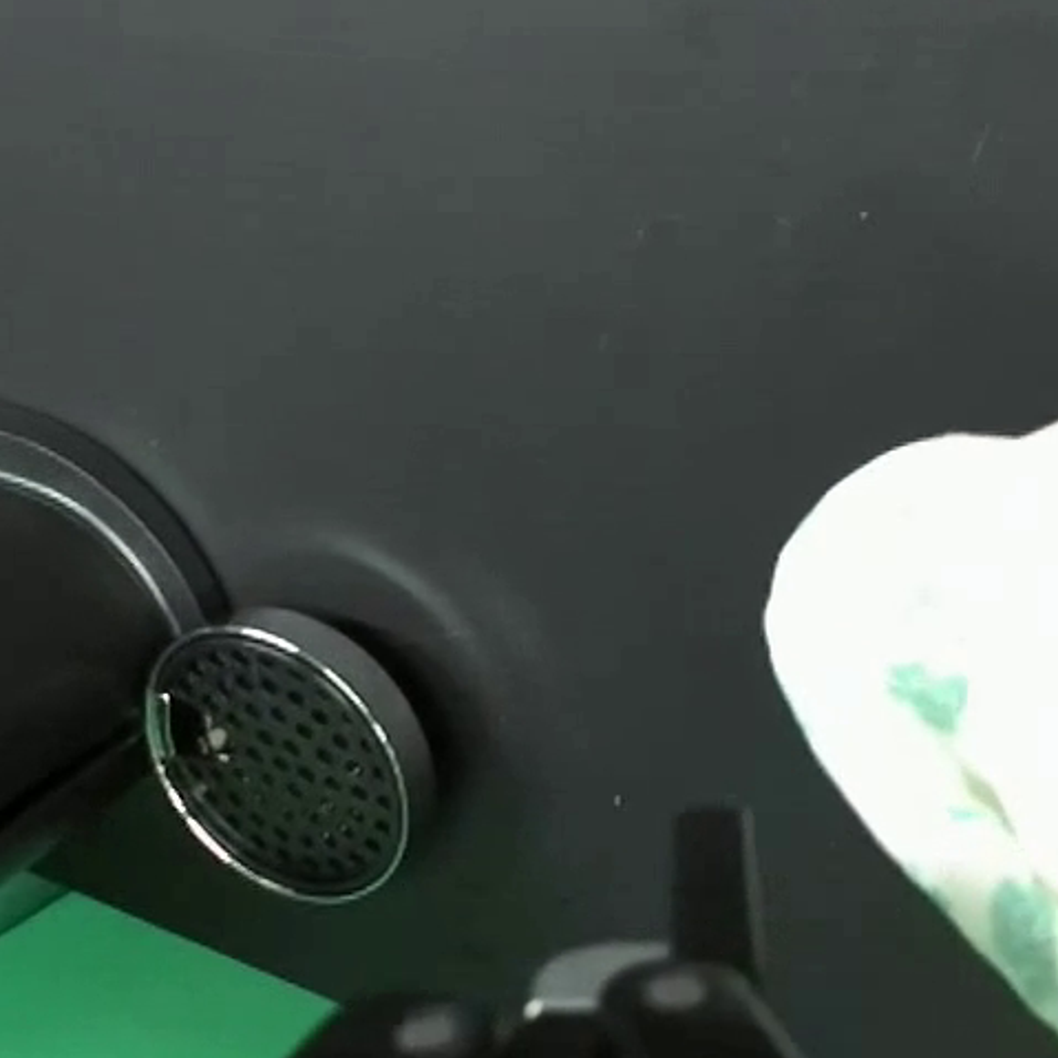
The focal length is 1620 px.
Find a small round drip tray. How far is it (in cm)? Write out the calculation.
Position in the image: (288, 756)
Opposite edges: (182, 636), (396, 869)
Apparent size = sqrt((396 - 182)^2 + (869 - 636)^2) = 316 px
Actual size: about 8.9 cm
Depth = focal length * actual size / apparent size = 1620 * 8.9 / 316 = 45.6 cm
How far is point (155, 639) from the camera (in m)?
0.48
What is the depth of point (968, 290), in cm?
35.2
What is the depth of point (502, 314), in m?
0.40
